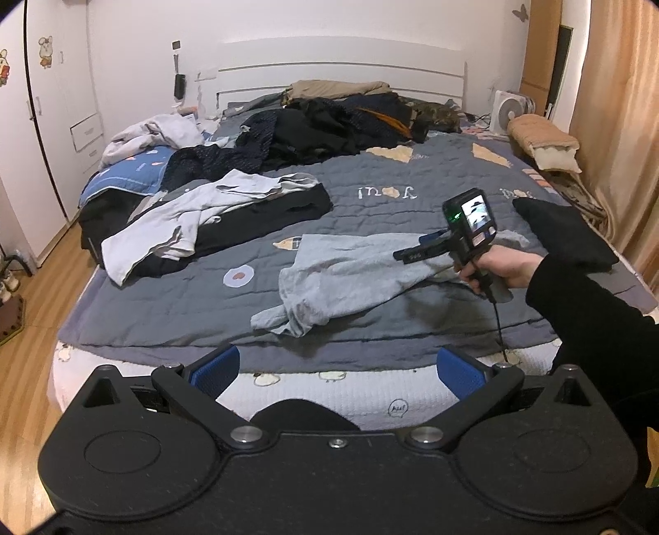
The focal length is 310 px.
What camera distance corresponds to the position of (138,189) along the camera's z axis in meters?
0.963

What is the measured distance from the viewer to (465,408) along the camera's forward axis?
68 millimetres

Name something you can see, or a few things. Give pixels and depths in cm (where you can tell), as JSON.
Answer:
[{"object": "wardrobe", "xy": [49, 124]}, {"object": "light grey garment", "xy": [349, 276], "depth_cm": 60.6}]

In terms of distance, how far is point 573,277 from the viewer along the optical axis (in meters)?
0.322

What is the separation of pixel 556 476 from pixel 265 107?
6.666 ft

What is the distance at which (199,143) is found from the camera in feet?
4.051

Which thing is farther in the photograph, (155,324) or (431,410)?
(155,324)

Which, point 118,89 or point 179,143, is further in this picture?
point 118,89

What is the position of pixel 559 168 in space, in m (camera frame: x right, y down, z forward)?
(1.364, -0.629, 1.441)

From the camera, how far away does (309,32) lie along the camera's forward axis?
1.592m

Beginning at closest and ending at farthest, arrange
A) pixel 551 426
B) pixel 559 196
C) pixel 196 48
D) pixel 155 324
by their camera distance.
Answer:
pixel 551 426 < pixel 155 324 < pixel 559 196 < pixel 196 48

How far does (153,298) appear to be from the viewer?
577 millimetres

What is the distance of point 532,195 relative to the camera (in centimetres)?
101.9

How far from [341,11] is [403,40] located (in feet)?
1.548

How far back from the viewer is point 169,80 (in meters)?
1.689

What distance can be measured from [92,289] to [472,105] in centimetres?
255.1

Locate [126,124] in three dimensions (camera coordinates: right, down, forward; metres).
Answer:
(-1.716, -1.188, 1.845)

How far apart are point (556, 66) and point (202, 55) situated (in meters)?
2.520
